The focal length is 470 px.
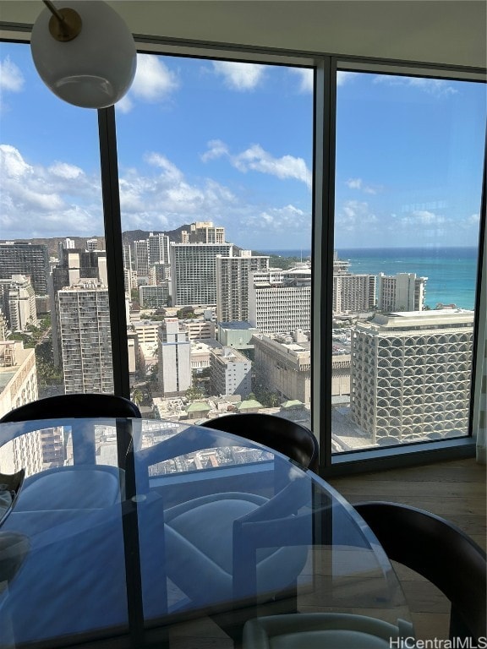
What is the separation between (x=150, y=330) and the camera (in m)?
2.71

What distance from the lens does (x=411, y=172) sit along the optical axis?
3.04m

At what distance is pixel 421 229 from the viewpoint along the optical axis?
10.3ft

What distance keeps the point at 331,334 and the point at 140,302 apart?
1.19 m

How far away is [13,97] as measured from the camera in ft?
7.72

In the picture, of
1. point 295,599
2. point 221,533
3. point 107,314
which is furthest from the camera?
point 107,314

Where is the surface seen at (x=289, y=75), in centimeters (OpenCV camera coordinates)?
(27, -145, 274)

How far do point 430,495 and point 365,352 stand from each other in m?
0.94

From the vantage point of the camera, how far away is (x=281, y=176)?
2.80 m

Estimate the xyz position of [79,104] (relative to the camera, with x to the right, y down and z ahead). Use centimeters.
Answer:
(-41, -56, 119)

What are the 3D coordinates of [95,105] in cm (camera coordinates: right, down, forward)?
(-38, -56, 120)

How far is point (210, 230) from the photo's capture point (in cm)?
273

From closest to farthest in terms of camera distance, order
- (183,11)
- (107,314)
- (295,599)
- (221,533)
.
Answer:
(295,599) → (221,533) → (183,11) → (107,314)

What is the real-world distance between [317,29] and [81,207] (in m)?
1.51

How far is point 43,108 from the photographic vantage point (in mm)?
2391

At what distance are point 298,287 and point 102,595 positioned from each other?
2159 mm

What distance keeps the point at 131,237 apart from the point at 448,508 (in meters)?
2.30

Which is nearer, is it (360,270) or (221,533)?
(221,533)

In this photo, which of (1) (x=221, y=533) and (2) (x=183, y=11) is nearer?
(1) (x=221, y=533)

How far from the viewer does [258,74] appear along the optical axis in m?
2.68

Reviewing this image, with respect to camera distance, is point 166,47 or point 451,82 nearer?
point 166,47

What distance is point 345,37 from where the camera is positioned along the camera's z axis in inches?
97.2

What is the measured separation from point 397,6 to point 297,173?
95cm
